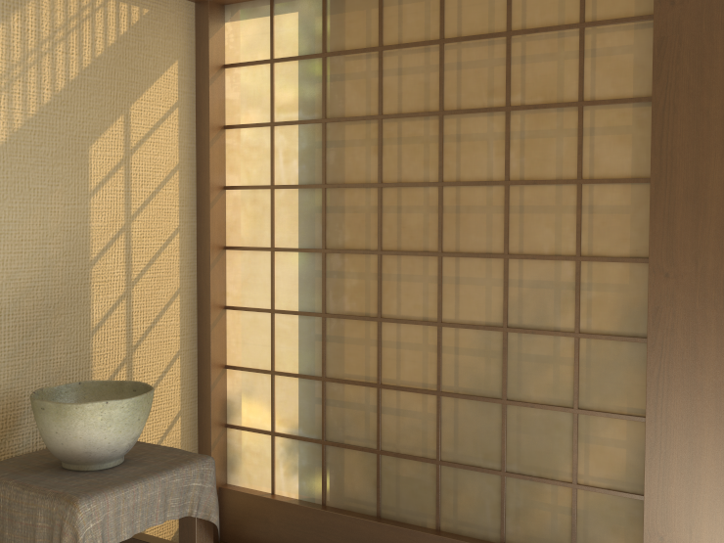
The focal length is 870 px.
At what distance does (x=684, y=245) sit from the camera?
8.28ft

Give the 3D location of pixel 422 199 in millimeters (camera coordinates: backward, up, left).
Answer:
(-3113, 260, -217)

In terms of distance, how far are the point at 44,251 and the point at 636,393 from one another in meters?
2.02

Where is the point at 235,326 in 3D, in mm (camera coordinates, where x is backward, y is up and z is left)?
(-3637, -228, 527)

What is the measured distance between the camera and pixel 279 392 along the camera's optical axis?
11.6 feet

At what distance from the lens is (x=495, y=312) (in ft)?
9.76

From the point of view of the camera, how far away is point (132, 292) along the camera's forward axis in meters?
3.33

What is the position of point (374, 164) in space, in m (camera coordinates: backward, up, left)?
(-3.22, 0.40, -0.05)

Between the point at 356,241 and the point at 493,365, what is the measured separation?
71 centimetres

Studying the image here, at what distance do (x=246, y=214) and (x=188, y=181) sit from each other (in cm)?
27

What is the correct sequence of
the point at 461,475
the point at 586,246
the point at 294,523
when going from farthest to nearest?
the point at 294,523, the point at 461,475, the point at 586,246

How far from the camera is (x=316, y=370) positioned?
11.2 feet

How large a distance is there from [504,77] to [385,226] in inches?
27.2

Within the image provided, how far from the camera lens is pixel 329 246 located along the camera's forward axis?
335 cm

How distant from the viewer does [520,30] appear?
2863mm

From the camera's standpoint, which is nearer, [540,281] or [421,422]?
[540,281]

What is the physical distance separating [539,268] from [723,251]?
612mm

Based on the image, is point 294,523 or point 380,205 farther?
point 294,523

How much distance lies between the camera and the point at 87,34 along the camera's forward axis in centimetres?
311

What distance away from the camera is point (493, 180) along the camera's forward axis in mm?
2954

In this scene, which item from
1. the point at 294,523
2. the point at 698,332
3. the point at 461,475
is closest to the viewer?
the point at 698,332

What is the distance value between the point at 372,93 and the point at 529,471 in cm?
146
